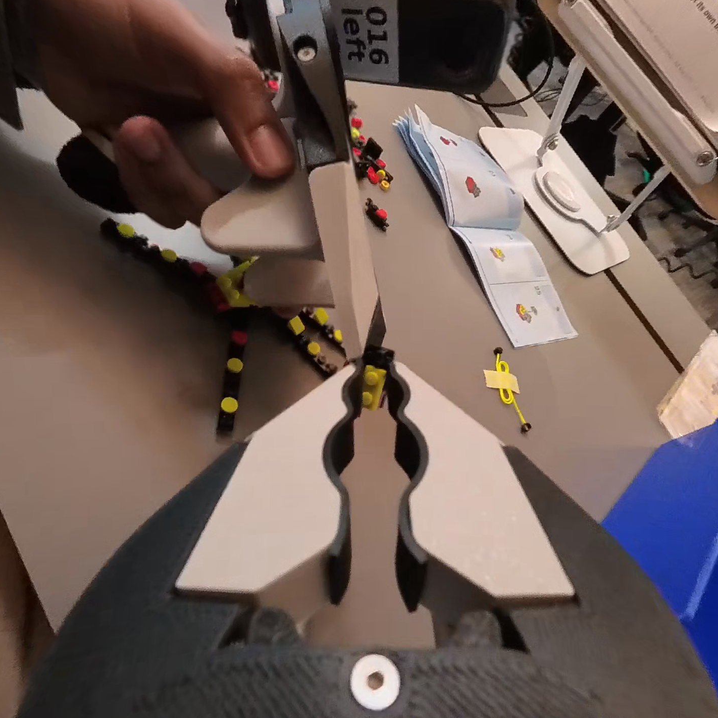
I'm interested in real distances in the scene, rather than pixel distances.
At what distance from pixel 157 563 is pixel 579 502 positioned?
0.308 meters

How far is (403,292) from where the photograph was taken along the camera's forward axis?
1.052 ft

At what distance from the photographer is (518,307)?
0.376 meters

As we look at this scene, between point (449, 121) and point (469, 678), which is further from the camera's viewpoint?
point (449, 121)

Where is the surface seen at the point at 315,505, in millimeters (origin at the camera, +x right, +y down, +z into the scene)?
(-8, 29, 76)

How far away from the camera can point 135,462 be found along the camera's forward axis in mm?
184

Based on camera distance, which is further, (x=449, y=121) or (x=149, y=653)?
(x=449, y=121)

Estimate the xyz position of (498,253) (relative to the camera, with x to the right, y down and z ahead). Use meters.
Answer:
(0.134, -0.097, 0.394)

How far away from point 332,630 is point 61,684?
15.7 cm

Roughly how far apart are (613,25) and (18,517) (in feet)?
1.860

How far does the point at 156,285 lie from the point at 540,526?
0.750ft

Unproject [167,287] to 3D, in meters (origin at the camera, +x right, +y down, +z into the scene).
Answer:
(-0.105, -0.037, 0.236)

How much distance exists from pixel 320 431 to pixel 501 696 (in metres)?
0.063

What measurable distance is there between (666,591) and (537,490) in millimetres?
147

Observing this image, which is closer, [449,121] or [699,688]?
[699,688]

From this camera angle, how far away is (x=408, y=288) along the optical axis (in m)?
0.325

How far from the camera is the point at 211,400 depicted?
0.213 metres

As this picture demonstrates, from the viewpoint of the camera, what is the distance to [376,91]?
17.95 inches

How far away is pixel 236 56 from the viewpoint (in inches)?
6.18

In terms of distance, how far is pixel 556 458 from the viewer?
301mm

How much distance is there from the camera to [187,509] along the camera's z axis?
0.076m
